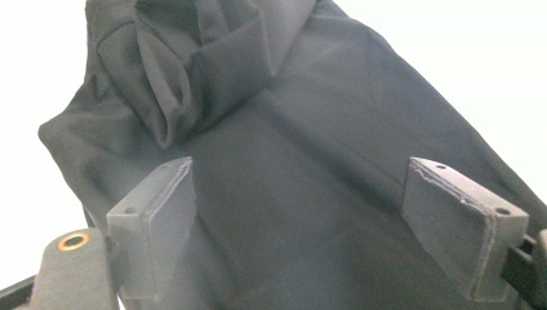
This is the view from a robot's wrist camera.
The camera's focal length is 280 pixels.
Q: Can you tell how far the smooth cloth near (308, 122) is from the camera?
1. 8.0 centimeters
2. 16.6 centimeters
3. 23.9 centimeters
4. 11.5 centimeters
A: 2
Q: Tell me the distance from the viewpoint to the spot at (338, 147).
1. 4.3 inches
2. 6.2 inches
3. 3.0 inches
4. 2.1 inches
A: 2
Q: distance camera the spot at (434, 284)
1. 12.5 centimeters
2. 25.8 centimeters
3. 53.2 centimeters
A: 1
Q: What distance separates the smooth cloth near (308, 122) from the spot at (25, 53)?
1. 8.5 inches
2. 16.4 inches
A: 1
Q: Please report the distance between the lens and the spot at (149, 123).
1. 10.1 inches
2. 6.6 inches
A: 2
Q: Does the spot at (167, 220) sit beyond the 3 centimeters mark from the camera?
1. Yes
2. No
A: 1
